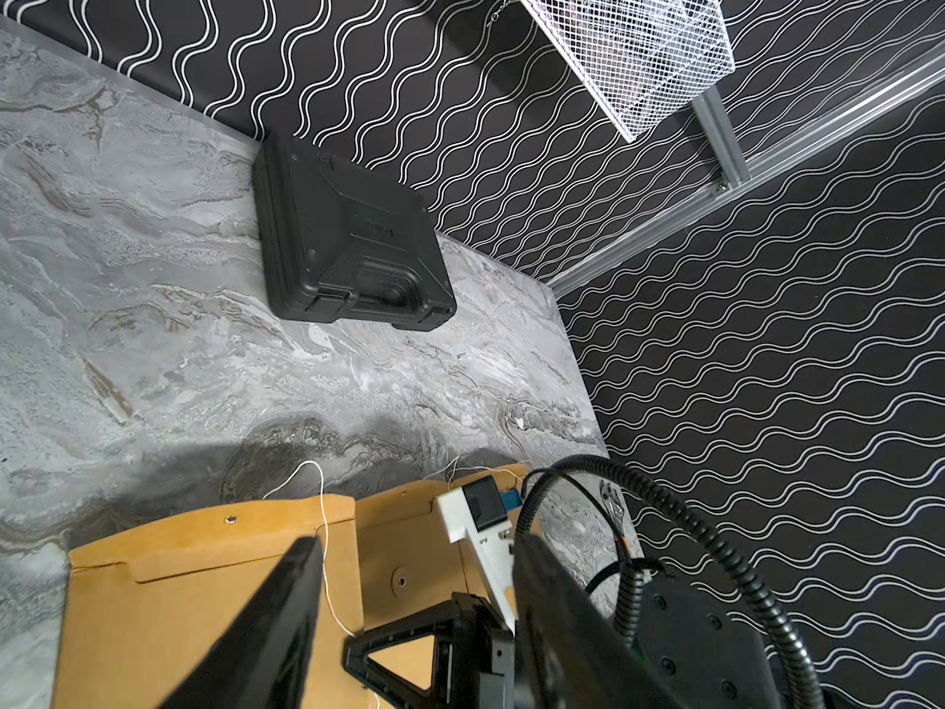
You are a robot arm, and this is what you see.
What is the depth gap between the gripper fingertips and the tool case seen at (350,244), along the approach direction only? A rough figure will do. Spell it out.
Thirty-five centimetres
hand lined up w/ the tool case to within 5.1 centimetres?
No
